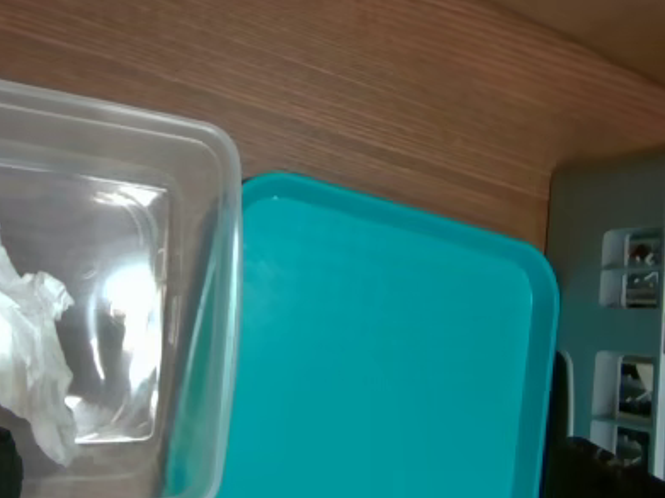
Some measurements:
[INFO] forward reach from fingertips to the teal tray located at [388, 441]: 24 centimetres
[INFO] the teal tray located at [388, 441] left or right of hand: right
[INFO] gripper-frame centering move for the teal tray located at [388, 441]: 8 centimetres right, then 23 centimetres down
